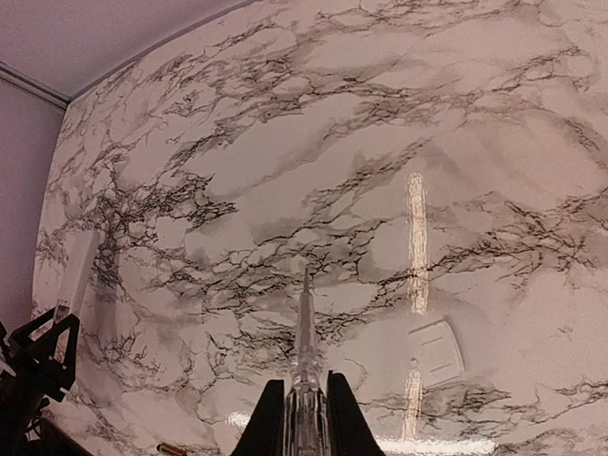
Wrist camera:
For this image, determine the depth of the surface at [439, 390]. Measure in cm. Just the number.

22.1

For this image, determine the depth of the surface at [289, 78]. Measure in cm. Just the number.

34.4

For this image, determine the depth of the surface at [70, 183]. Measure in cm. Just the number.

51.9

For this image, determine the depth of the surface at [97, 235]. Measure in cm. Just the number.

37.7

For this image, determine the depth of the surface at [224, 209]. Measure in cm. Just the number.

34.2

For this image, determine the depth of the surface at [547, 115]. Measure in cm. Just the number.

22.2

